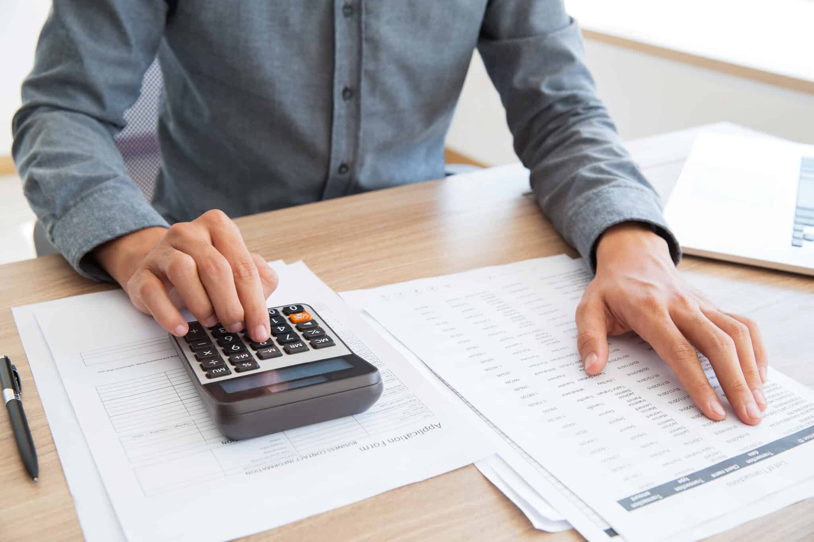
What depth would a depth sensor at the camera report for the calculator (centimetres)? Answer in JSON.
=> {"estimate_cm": 66.3}
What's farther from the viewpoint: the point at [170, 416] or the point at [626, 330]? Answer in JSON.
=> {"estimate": "point at [626, 330]"}
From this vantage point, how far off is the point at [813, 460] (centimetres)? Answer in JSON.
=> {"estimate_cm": 64.7}
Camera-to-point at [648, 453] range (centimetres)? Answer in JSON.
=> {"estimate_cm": 64.6}
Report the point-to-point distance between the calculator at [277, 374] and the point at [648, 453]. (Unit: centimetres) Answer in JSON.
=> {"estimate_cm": 22.2}
